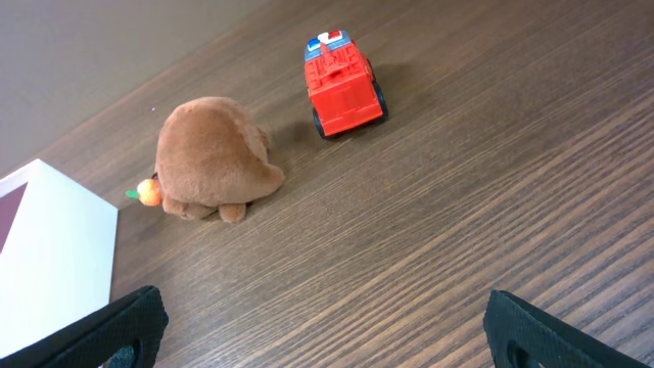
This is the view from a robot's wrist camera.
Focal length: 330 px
In the image, the brown plush is, relative to the red toy fire truck, on the left.
The brown plush is the target; the vertical direction the red toy fire truck needs to travel in the image is down.
